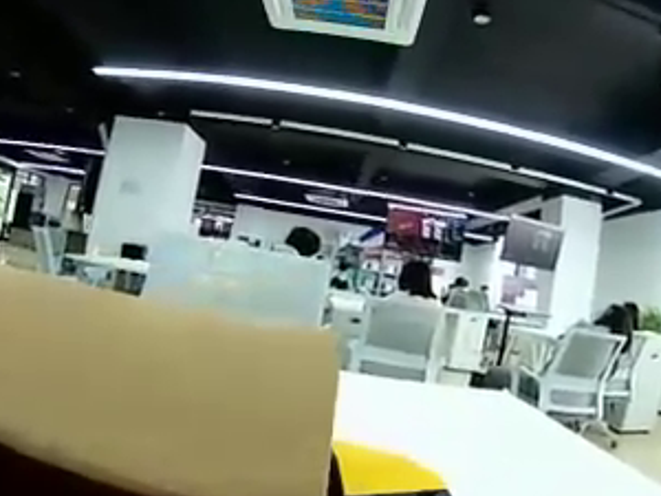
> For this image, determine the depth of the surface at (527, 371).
2.67 m
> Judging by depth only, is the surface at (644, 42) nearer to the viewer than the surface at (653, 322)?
yes
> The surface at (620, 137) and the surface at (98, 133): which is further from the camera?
the surface at (98, 133)
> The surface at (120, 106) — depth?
4.53 m
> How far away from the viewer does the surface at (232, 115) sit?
4.58 m
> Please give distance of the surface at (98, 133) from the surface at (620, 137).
5.38 m
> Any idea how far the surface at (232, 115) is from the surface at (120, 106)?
1.30 m
